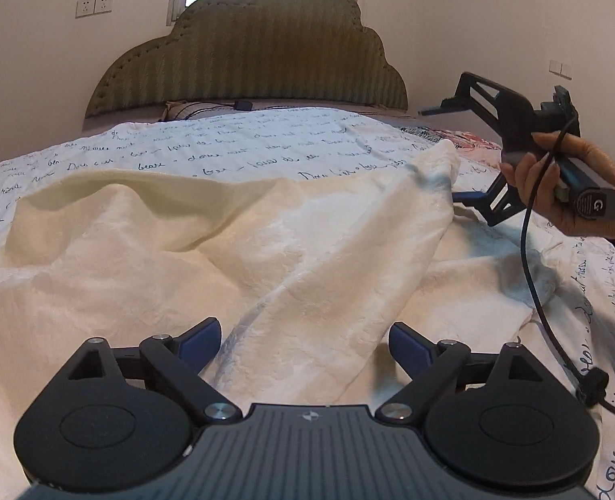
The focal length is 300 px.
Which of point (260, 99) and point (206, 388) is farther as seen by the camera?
point (260, 99)

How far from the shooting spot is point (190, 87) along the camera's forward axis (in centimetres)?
117.5

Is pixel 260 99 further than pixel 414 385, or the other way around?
pixel 260 99

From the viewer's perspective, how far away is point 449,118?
6.461 ft

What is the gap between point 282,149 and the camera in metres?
0.420

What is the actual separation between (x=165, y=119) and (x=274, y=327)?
4.170ft

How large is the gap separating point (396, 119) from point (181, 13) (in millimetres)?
1182

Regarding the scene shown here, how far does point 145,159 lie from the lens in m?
0.348

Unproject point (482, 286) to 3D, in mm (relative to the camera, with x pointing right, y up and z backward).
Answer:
(133, -28, -200)

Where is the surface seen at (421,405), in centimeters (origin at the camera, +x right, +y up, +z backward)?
(2.7, -3.7, -6.2)

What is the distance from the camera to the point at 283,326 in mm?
141

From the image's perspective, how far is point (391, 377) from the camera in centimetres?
13.1

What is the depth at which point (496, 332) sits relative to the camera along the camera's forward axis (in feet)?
0.518

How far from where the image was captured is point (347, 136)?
1.794ft

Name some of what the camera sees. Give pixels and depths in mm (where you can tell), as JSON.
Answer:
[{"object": "white quilt", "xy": [272, 144], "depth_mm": 441}, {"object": "olive padded headboard", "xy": [248, 56], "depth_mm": 1255}, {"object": "black cable", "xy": [526, 261]}, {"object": "cream towel", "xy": [241, 241]}]

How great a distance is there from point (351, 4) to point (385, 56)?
1.728ft

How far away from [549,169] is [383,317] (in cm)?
19.2

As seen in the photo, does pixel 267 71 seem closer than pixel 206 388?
No
